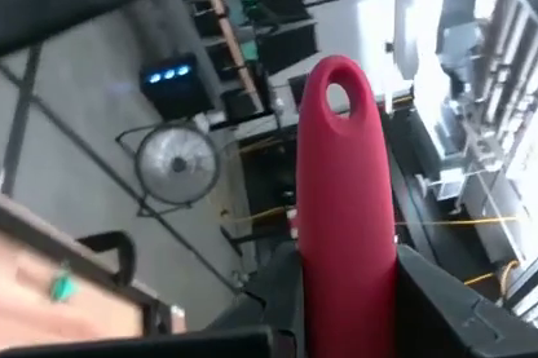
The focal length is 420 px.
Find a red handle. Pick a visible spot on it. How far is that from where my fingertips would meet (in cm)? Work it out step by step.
Where the fingertips would meet: pixel (361, 266), depth ~ 11.0 cm
Red handle: pixel (344, 216), depth ~ 9.6 cm
Forward = object depth - fingertip depth = 9.6 - 11.0 = -1.4 cm
Right of the fingertips ~ -0.5 cm
Down from the fingertips ~ -1.4 cm
Total distance = sqrt(forward**2 + right**2 + down**2) = sqrt((-1.4)**2 + (-0.5)**2 + (-1.4)**2) = 2.0 cm
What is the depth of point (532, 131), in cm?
332.3
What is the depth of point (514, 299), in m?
2.944
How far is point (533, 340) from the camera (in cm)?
6.1
